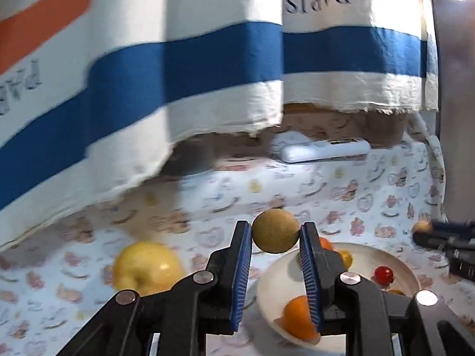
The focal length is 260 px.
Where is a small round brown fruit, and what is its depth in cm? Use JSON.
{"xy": [274, 227], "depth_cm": 12.0}
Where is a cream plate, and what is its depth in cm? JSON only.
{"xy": [281, 282], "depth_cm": 30.9}
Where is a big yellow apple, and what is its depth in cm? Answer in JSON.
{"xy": [146, 267], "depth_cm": 24.1}
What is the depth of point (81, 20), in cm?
17.3
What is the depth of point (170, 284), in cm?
24.7
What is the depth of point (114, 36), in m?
0.161
